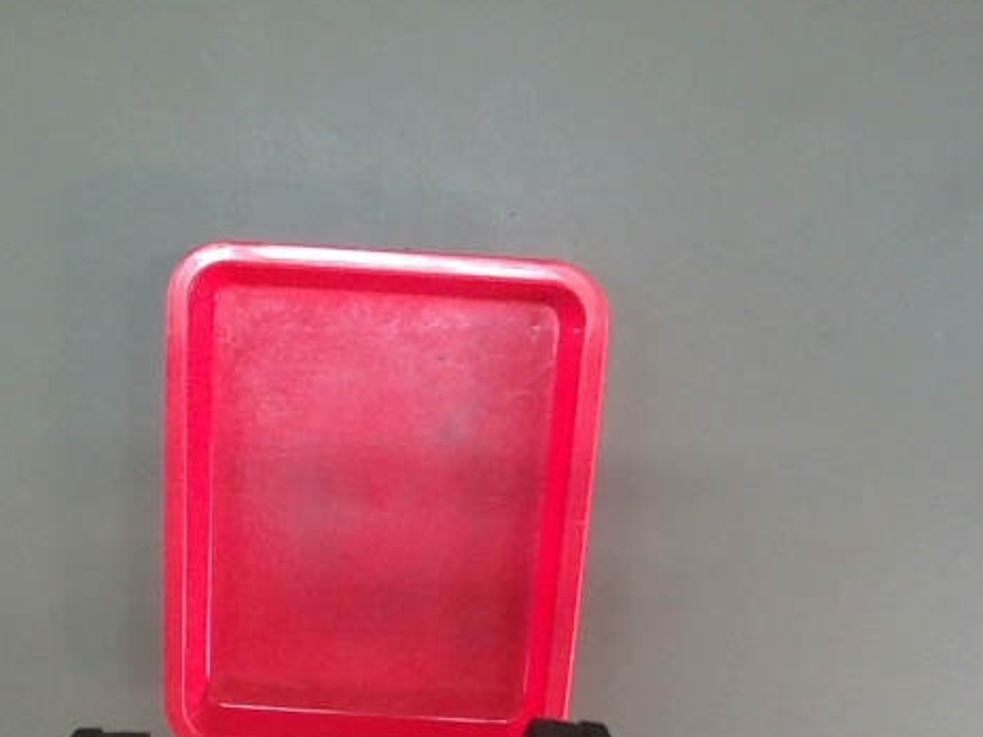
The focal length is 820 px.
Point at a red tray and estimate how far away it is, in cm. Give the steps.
Location: (384, 414)
Opposite edges: (167, 497), (585, 520)
Apparent size = √((585 − 167)² + (520 − 497)²) = 419 px
Real size ≈ 26.2 cm
Distance from the camera = focal length × real size / apparent size = 820 × 26.2 / 419 = 51.3 cm
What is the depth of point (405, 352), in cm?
51.9
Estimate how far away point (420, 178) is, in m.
0.501
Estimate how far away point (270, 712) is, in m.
0.563
